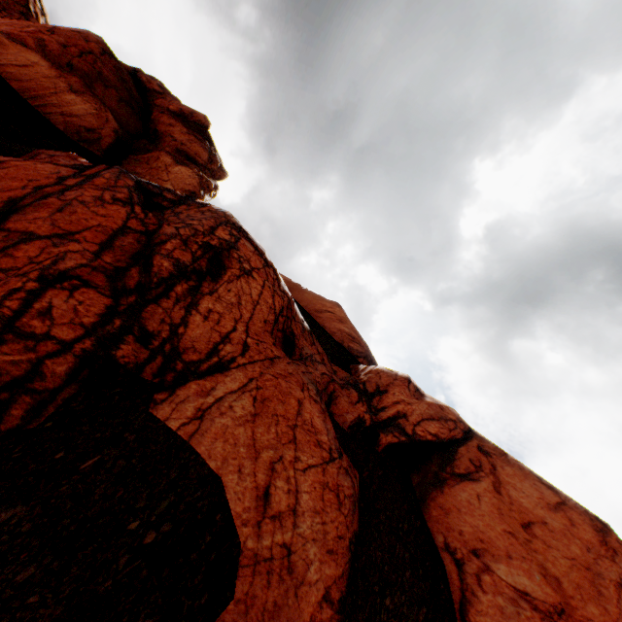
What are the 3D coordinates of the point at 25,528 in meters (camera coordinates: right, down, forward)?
(-2.21, 1.68, 2.41)

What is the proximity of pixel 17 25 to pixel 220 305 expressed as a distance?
20.6m

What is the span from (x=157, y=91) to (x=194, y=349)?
20.4 m

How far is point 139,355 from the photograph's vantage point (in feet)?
12.5

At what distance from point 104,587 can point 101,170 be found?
5601 mm

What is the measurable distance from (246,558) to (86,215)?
4.61 metres

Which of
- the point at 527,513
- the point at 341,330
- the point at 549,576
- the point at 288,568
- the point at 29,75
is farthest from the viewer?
the point at 29,75

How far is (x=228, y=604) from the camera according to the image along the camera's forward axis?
273 cm

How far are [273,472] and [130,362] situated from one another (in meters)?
2.17

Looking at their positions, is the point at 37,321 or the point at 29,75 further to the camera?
the point at 29,75

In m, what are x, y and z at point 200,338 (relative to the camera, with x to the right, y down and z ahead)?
(-1.58, 0.40, 4.46)

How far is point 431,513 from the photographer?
16.3 feet

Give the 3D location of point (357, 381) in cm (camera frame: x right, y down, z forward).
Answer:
(97, 148, 651)

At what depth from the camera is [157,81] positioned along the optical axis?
1898 centimetres

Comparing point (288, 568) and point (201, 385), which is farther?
point (201, 385)

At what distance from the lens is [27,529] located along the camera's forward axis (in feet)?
7.90

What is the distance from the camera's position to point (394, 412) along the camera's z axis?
230 inches

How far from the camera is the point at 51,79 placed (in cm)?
1367

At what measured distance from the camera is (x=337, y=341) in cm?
924

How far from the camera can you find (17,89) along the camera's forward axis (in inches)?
514

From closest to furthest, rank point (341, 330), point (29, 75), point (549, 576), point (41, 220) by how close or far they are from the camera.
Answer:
point (41, 220), point (549, 576), point (341, 330), point (29, 75)

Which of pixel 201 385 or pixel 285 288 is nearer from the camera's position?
pixel 201 385

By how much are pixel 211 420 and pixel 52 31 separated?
21.5m
